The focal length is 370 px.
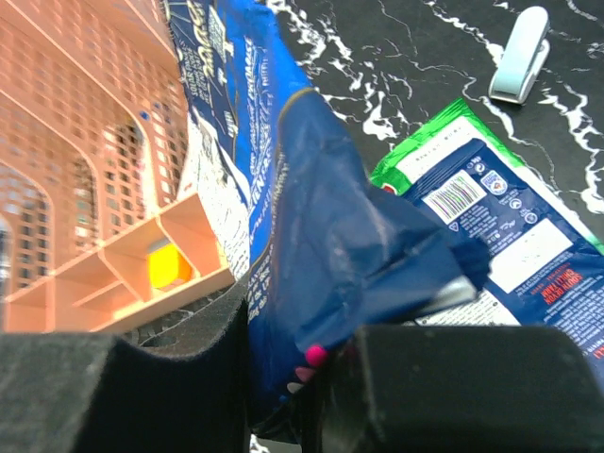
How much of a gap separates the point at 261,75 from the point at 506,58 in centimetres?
27.9

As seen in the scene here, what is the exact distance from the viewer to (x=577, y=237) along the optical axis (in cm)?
25.9

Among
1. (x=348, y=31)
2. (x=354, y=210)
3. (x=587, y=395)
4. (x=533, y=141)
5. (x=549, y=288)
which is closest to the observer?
(x=587, y=395)

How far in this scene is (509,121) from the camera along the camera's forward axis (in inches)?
12.68

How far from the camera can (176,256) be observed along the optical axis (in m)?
0.382

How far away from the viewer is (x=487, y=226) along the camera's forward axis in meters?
0.275

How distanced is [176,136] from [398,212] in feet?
1.379

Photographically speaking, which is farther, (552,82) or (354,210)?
(552,82)

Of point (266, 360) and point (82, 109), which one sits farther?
point (82, 109)

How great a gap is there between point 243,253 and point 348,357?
4.71 inches

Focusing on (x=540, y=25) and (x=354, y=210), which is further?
(x=540, y=25)

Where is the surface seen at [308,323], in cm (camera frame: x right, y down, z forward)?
(0.1, 1.6, 6.5)

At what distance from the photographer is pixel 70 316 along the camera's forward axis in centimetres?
39.8

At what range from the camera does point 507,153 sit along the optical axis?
0.299 m

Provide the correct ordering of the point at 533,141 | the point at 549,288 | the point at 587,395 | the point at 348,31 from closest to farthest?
the point at 587,395
the point at 549,288
the point at 533,141
the point at 348,31

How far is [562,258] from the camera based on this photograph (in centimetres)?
25.9

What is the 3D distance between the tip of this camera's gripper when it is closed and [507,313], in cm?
18.8

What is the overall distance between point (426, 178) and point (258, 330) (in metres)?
0.244

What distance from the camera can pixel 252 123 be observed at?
0.122 m

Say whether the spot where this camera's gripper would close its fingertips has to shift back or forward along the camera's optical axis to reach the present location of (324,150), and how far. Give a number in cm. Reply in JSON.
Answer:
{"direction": "back", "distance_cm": 6.9}

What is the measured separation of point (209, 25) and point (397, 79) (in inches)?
11.68

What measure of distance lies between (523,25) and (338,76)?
18.6 cm

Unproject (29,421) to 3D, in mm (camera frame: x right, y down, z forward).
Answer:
(-22, 15, 29)

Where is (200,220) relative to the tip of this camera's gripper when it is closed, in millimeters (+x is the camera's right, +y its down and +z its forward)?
(-95, -27, 227)

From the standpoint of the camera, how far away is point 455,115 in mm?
327

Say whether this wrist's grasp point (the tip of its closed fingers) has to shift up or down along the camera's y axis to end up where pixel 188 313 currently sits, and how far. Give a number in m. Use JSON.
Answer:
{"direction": "down", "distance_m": 0.077}

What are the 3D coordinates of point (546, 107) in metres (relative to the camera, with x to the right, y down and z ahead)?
(0.207, -0.104, 0.312)
